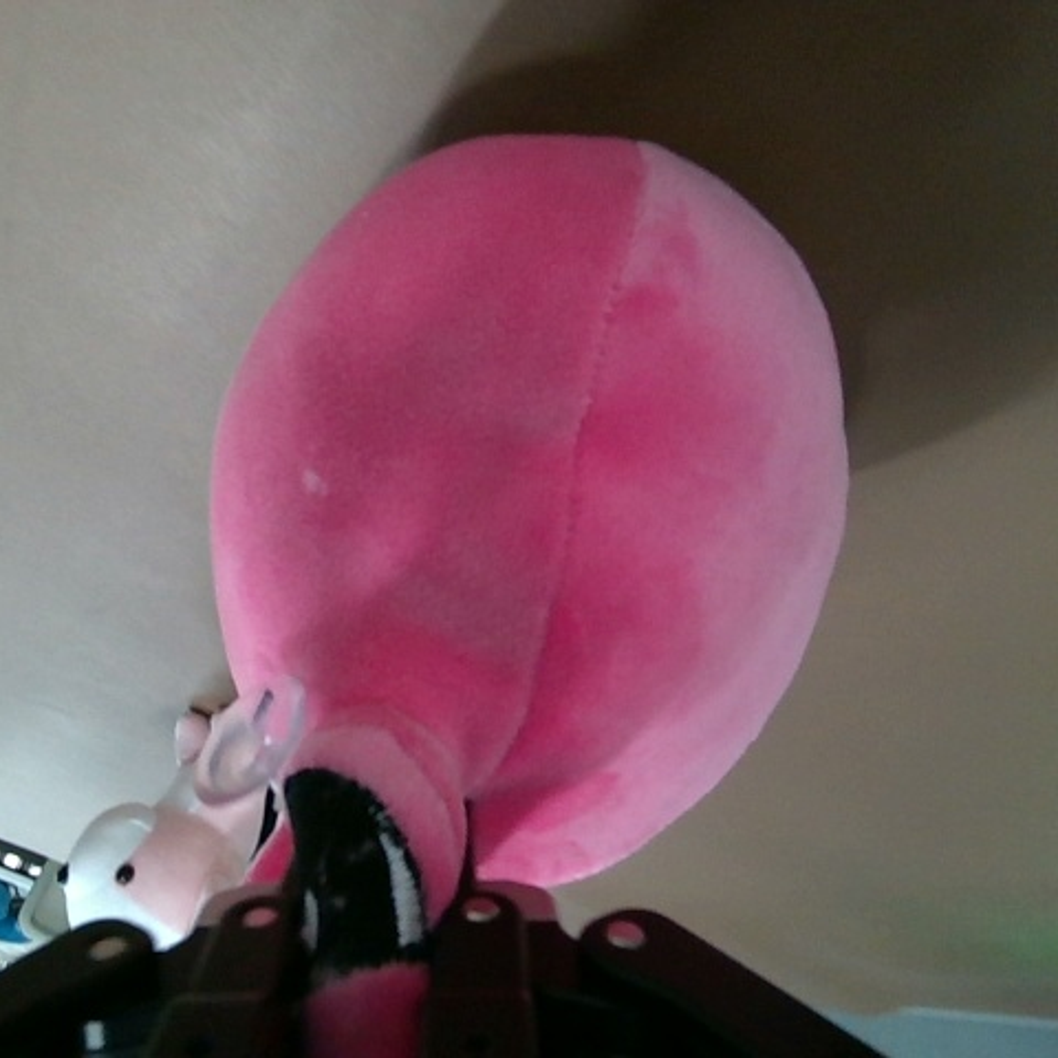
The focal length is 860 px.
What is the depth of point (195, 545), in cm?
41.9
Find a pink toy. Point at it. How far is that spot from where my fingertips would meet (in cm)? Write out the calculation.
Where the fingertips would meet: at (390, 843), depth ≈ 16.4 cm
Pink toy: at (525, 505), depth ≈ 14.0 cm
Forward = object depth - fingertip depth = 14.0 - 16.4 = -2.4 cm
Right of the fingertips ≈ 2.4 cm
Down from the fingertips ≈ -6.4 cm
Total distance = sqrt(forward^2 + right^2 + down^2) = sqrt((-2.4)^2 + 2.4^2 + (-6.4)^2) = 7.2 cm
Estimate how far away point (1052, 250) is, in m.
0.188
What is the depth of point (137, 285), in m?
0.280
